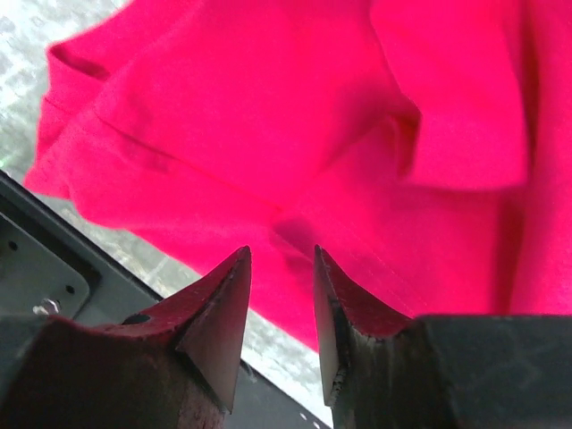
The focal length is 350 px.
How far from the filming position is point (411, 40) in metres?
0.123

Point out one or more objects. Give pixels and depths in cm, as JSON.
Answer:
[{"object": "black rail", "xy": [36, 259], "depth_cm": 20.2}]

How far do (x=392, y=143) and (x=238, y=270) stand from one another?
0.257ft

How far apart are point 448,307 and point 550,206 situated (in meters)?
0.061

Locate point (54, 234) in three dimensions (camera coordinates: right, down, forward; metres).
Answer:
(-0.138, 0.013, 0.202)

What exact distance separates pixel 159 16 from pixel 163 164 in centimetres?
5.9

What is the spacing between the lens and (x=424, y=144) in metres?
0.126

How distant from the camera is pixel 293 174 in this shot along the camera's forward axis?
154mm

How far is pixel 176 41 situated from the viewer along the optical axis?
0.137 meters

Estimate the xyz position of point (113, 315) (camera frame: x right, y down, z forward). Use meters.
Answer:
(-0.112, 0.064, 0.217)

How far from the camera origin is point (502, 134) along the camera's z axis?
0.122 m

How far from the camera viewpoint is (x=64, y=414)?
0.038 m

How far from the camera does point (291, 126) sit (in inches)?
5.75

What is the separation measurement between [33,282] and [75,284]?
0.031m

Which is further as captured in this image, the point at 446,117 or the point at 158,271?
the point at 158,271

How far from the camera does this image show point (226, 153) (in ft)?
0.504

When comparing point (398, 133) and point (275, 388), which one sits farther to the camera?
point (275, 388)

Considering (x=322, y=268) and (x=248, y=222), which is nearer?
(x=322, y=268)
